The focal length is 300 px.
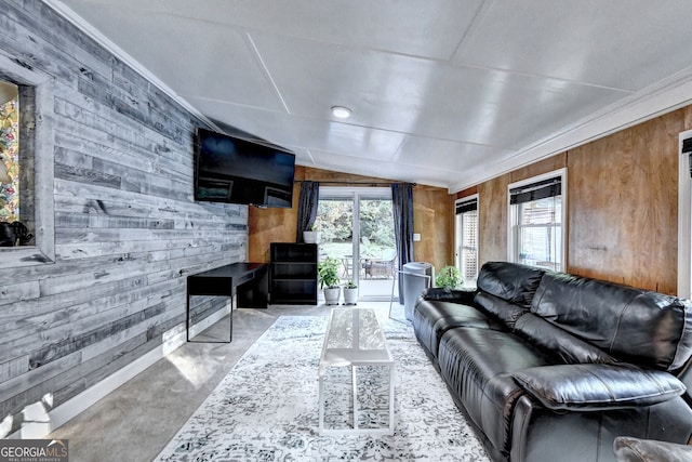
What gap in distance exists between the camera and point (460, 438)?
183cm

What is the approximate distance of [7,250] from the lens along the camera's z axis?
1.61m

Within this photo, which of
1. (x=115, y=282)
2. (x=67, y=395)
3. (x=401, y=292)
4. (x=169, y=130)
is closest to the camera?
(x=67, y=395)

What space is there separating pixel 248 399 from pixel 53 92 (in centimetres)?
241

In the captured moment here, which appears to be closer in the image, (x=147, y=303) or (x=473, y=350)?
(x=473, y=350)

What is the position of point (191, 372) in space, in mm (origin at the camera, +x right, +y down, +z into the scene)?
(-1377, 1266, 2662)

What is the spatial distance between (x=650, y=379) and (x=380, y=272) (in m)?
4.21

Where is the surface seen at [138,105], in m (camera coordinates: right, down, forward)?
(-1.81, -1.10, 2.61)

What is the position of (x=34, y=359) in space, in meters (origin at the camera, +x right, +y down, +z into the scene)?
(-1.84, 0.76, 1.76)

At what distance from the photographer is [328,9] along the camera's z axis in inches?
59.6

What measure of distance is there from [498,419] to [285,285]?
419 cm

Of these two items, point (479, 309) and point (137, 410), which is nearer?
point (137, 410)

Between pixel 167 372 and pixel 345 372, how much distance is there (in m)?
1.59

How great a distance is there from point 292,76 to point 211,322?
10.7 ft

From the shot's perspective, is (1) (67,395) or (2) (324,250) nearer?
(1) (67,395)

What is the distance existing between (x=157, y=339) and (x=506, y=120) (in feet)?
12.3

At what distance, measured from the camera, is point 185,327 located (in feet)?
11.0

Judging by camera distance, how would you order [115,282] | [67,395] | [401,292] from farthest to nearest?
1. [401,292]
2. [115,282]
3. [67,395]

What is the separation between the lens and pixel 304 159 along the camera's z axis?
503cm

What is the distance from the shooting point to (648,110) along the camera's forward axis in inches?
74.8

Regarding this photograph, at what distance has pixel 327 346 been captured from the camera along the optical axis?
222 centimetres

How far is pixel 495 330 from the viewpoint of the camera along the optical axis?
2512 millimetres

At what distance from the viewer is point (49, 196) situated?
6.07 ft
